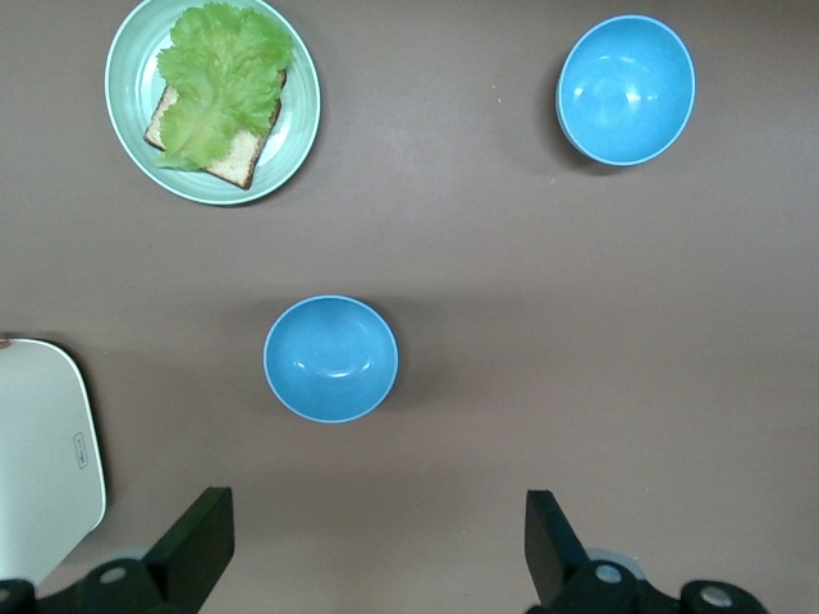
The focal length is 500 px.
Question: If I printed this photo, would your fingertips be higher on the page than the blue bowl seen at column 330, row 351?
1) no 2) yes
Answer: 1) no

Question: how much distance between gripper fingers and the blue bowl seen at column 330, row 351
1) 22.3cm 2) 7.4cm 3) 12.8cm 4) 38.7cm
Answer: 4) 38.7cm

